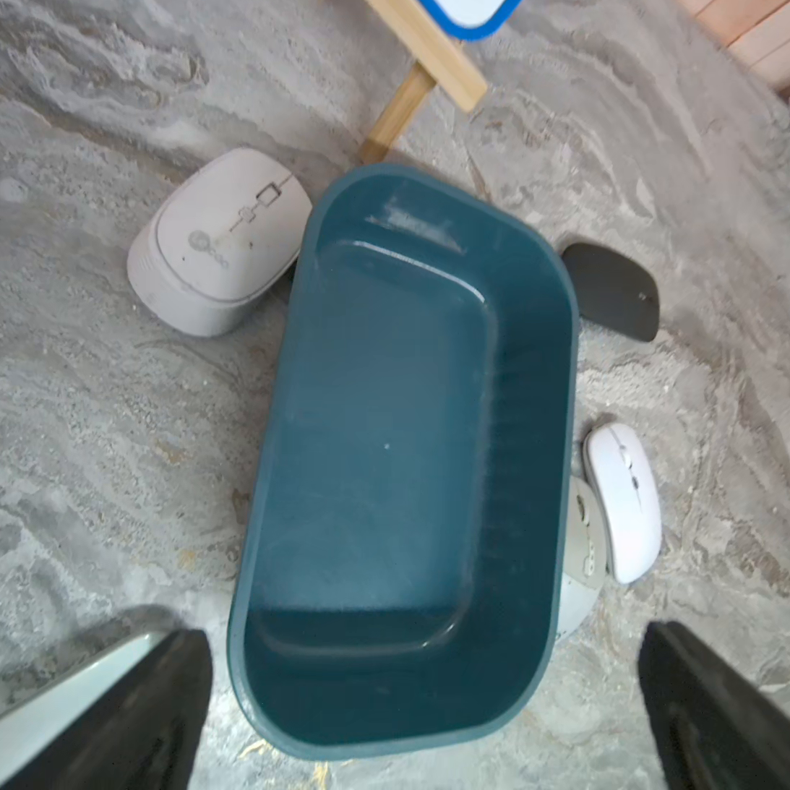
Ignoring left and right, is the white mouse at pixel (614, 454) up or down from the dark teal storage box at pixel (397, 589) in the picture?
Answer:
Up.
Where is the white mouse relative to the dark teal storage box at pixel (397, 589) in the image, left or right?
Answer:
Right.
